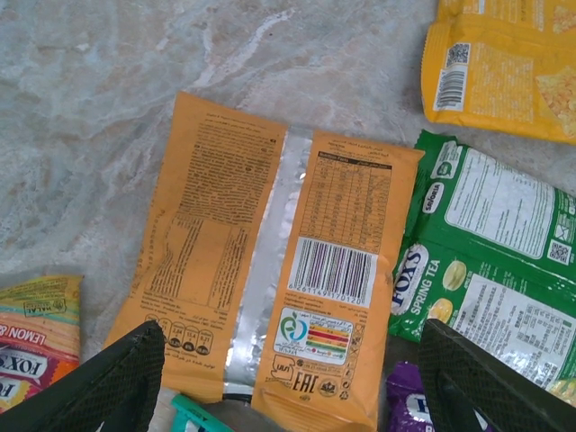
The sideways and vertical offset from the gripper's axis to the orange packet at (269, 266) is 11 mm to the left and 37 mm down.
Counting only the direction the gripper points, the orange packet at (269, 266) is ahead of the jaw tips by 86 mm.
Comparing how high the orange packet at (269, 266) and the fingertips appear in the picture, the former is higher.
